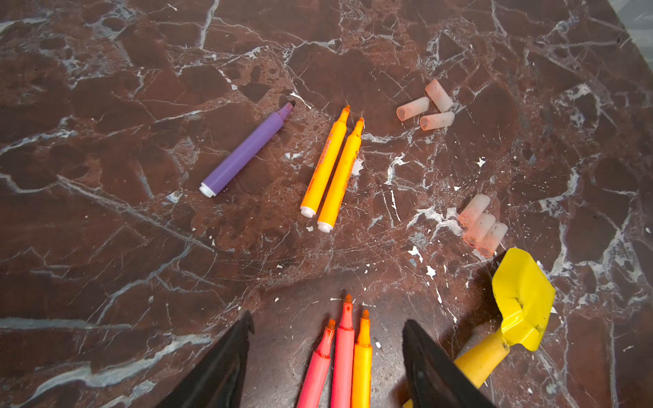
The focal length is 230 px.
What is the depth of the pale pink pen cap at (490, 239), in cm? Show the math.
Real span: about 4.0 cm
Edge pixels: (482, 255), (501, 222)
Apparent span = sqrt((501 - 482)^2 + (255 - 222)^2) = 38 px
Distance from the camera = focal length * real span / apparent span = 230 * 4.0 / 38 = 24.2 cm
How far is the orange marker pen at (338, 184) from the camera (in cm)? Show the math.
Real span: about 12.3 cm
Edge pixels: (322, 231), (363, 118)
Apparent span = sqrt((363 - 322)^2 + (231 - 118)^2) = 120 px
Distance from the camera = focal length * real span / apparent span = 230 * 12.3 / 120 = 23.6 cm
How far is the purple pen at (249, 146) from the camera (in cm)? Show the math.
Real span: about 12.1 cm
Edge pixels: (203, 193), (295, 102)
Apparent span = sqrt((295 - 203)^2 + (193 - 102)^2) = 129 px
Distance from the camera = focal length * real span / apparent span = 230 * 12.1 / 129 = 21.6 cm
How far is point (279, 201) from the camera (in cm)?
21.9
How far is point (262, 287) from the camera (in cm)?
19.8
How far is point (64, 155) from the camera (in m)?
0.196
